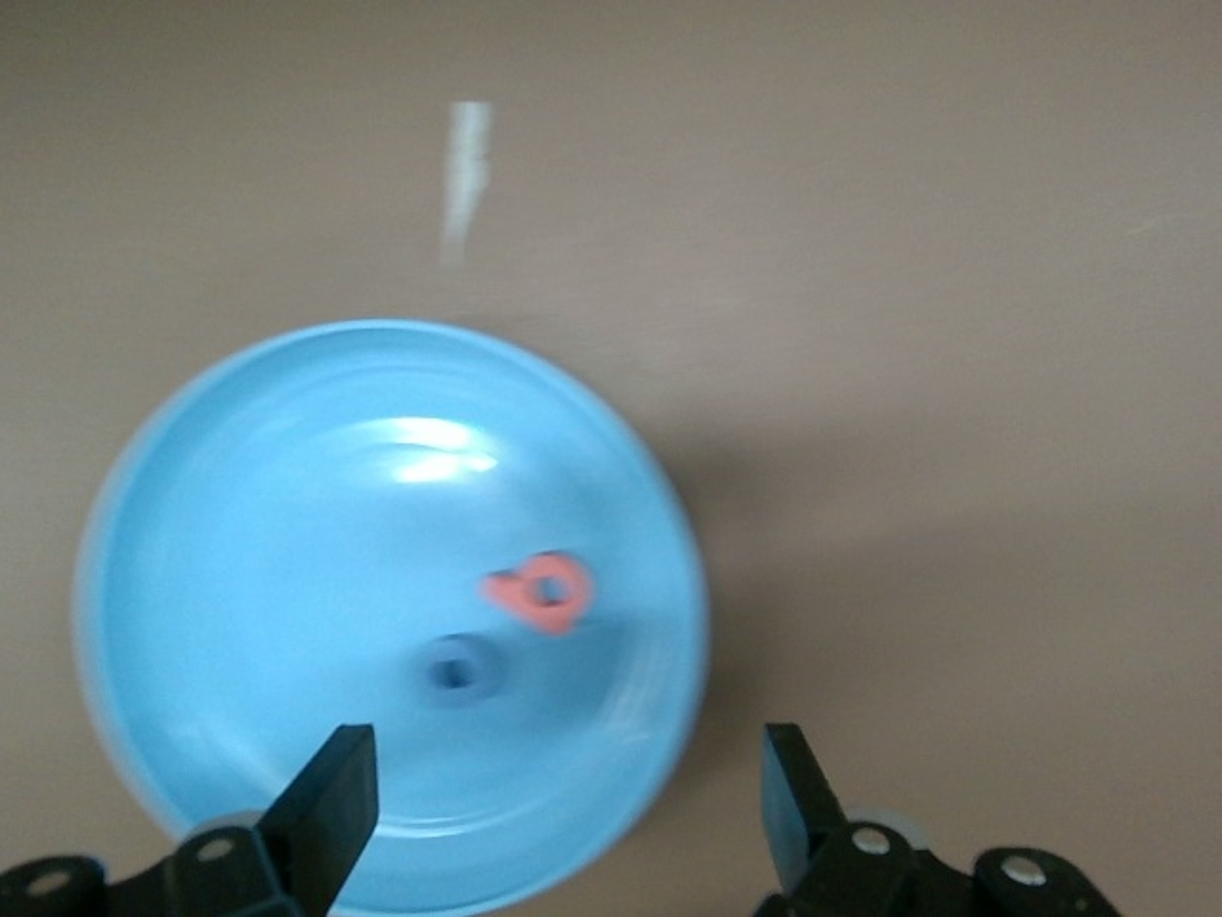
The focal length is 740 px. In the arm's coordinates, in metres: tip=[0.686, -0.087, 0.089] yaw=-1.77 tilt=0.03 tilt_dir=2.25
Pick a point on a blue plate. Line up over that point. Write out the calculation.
Blue plate: at (230, 554)
Going straight down, the gripper lands at: (591, 623)
Error right in the image ≈ -0.121 m
Error up in the image ≈ 0.025 m
Image right, in the arm's axes = (cos(yaw), sin(yaw)) = (cos(-1.77), sin(-1.77)) = (-0.198, -0.980)
Image up, in the arm's axes = (-sin(yaw), cos(yaw)) = (0.980, -0.198)
Move = error right * image right + error up * image up = -0.121 * (-0.198, -0.980) + 0.025 * (0.980, -0.198) = (0.048, 0.114) m
Goal = tip + move = (0.686, -0.087) + (0.048, 0.114) = (0.734, 0.027) m
Length of the move = sqrt(0.048^2 + 0.114^2) = 0.124 m
Already lined up (within 0.02 m)? 0.124 >= 0.02, so no
